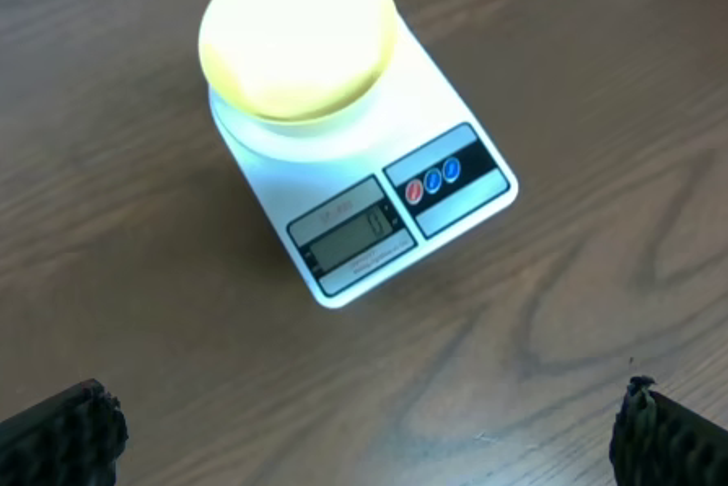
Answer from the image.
Operator: how much distance between gripper fingers and the red button
Roughly is fine.
Robot: ~26 cm
Operator: How far ahead, along the approach direction, is the white scale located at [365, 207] from the gripper fingers? Roughly is fine.
Robot: ~24 cm
Operator: Is my end effector aligned on the white scale inside 3 cm?
Robot: no
